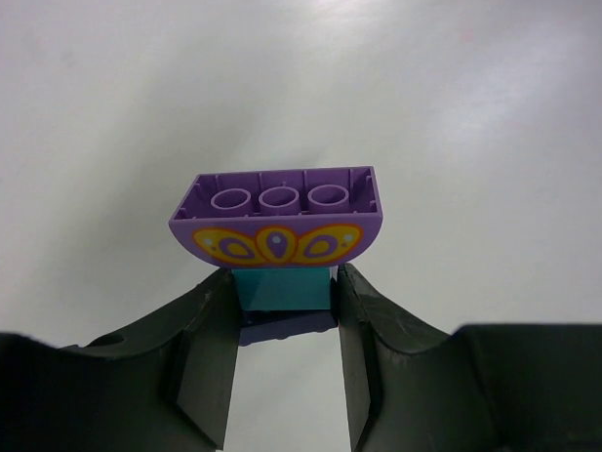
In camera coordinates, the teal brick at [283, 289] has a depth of 5.0 inches.
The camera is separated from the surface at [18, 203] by 8.0 inches.
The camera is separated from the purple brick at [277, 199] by 4.8 inches.
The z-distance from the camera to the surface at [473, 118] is 8.0 inches.
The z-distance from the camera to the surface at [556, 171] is 8.6 inches.
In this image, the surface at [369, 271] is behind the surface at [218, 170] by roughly 1.2 inches.
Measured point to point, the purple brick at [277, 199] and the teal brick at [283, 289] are 1.2 inches apart.
